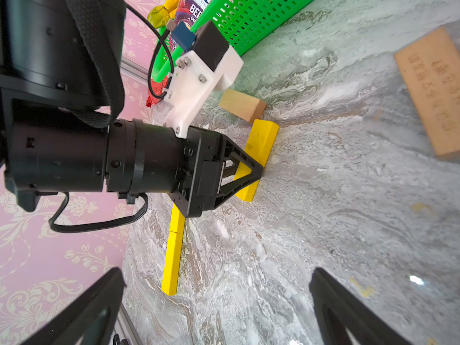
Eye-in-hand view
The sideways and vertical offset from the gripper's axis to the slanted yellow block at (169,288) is 3 inches left and 9 inches down.
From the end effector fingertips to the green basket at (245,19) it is 11 inches.
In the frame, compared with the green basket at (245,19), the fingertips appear lower.
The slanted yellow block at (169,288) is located 11 inches from the end effector's fingertips.
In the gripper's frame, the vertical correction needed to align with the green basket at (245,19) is 5 inches up.
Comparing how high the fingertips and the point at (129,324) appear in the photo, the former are higher.
